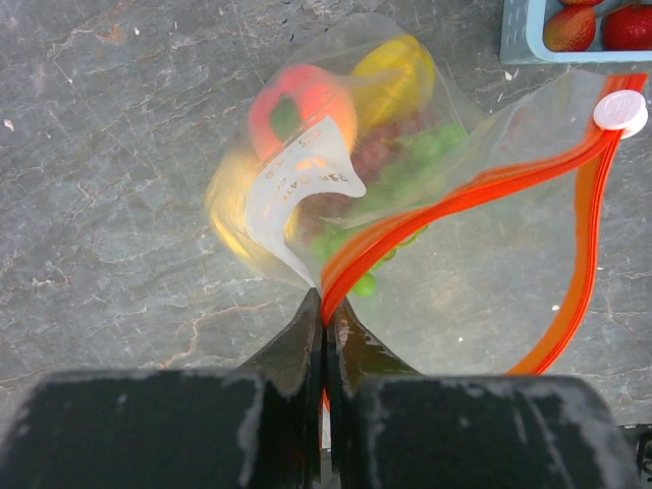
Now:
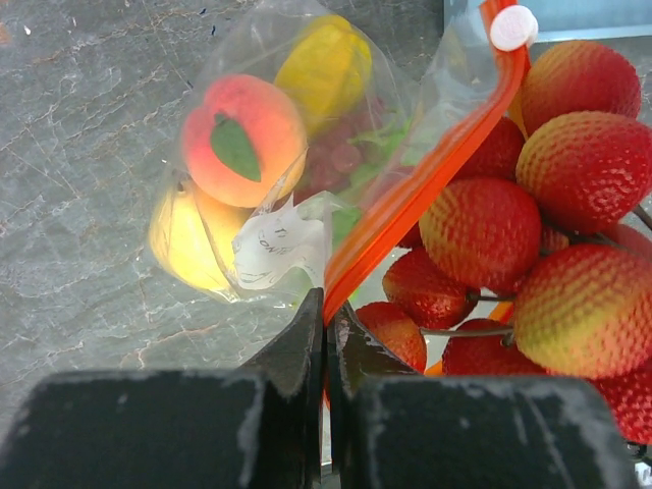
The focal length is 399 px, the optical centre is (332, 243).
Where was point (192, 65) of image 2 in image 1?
[270, 67]
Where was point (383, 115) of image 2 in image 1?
[437, 122]
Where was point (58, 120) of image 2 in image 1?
[151, 109]
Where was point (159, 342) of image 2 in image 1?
[213, 315]
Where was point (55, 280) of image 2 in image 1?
[130, 249]
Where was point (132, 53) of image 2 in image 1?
[220, 54]
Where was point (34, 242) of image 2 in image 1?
[117, 214]
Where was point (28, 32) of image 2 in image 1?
[137, 32]
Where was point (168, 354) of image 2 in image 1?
[220, 326]
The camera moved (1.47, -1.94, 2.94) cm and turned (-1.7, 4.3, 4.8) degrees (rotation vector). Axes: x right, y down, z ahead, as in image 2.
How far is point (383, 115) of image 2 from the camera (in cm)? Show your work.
In image 1: (437, 122)
Lens distortion: small
Corrected for the turn = (437, 122) rotated by (1.7, -4.3, -4.8) degrees = (396, 104)
Shift in x = 396 - 383 = 13 px
Pixels from centre = 396 - 332 = 64 px
Depth = (focal length × move right - pixels from centre × move ahead) / shift = (399 × 1.47 - 64 × 2.94) / 13 = (586.53 - 188.16) / 13 = 398.37 / 13 = 30.6 cm
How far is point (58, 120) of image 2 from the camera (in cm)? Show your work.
In image 1: (151, 109)
Lens distortion: small
Corrected for the turn = (151, 109) rotated by (1.7, -4.3, -4.8) degrees = (100, 108)
Shift in x = 100 - 58 = 42 px
Pixels from centre = 100 - 332 = -232 px
Depth = (focal length × move right - pixels from centre × move ahead) / shift = (399 × 1.47 - (-232) × 2.94) / 42 = (586.53 - (-682.08)) / 42 = 1268.61 / 42 = 30.2 cm
